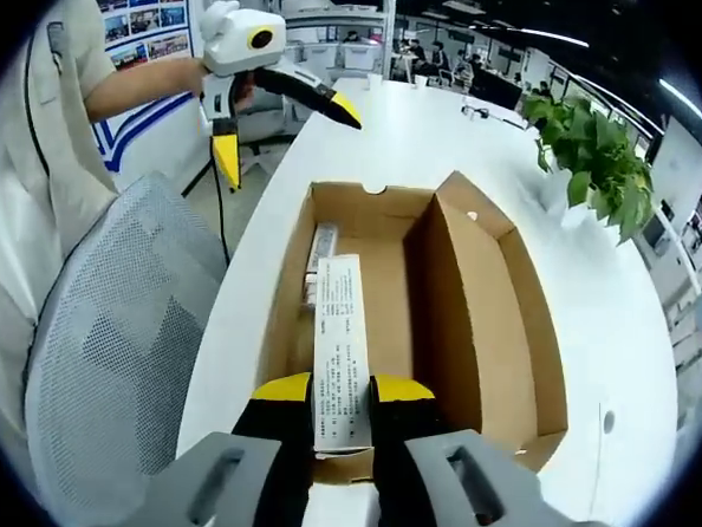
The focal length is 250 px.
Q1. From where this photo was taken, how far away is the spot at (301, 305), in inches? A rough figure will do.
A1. Around 10 inches.

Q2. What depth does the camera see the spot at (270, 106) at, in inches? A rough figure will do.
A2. 60 inches or so.

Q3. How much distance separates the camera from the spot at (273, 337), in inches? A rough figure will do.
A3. It's about 7 inches away.

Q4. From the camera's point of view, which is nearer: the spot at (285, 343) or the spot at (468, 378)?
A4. That's the spot at (468, 378).

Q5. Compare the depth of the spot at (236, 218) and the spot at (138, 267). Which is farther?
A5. Probably the spot at (236, 218).

